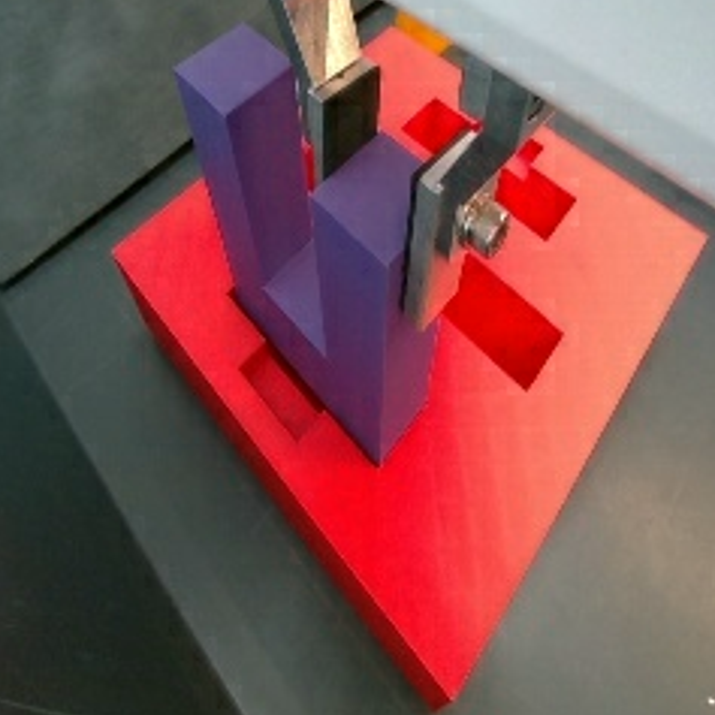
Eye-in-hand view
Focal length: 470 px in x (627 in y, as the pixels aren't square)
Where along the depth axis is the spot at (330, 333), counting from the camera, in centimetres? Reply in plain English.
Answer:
Seen from the camera, the spot at (330, 333) lies at a depth of 17.4 cm.
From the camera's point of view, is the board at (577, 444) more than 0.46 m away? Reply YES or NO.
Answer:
NO
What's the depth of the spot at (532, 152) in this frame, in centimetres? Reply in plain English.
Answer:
The spot at (532, 152) sits 29.6 cm from the camera.
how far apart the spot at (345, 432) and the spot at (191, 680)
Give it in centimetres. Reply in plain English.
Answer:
distance from the spot at (345, 432) to the spot at (191, 680) is roughly 10.2 cm
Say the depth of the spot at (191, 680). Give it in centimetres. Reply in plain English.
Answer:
The spot at (191, 680) is at a depth of 19.8 cm.
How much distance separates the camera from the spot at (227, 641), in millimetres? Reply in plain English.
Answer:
The z-distance from the camera to the spot at (227, 641) is 219 mm.
